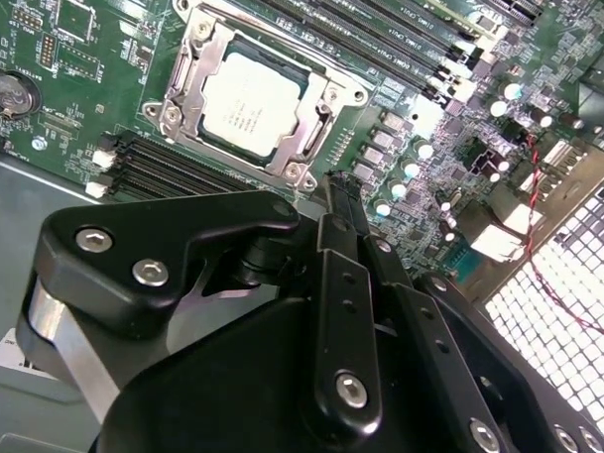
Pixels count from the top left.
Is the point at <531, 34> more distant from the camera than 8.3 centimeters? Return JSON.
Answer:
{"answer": true}
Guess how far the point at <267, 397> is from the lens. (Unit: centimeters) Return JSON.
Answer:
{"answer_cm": 6.5}
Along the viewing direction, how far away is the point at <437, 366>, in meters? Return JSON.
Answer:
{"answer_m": 0.077}
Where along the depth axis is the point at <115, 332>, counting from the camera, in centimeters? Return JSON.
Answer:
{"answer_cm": 7.2}
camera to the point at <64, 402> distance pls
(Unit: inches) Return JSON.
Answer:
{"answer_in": 11.9}
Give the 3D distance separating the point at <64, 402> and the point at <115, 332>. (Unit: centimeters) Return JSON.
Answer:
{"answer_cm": 29.8}
